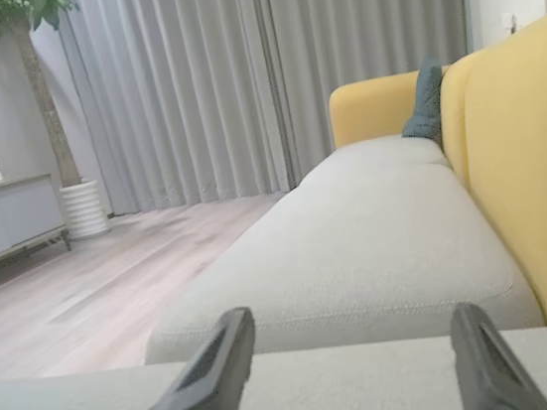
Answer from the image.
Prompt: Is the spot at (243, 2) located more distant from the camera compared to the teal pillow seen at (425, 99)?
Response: yes

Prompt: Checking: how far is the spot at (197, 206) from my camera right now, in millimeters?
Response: 4070 mm

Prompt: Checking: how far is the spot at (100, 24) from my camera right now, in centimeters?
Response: 412.4 cm

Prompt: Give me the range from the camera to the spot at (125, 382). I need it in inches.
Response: 18.9 in

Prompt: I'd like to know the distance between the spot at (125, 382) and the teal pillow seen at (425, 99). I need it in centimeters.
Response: 217.5 cm

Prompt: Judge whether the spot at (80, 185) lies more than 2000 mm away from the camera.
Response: yes

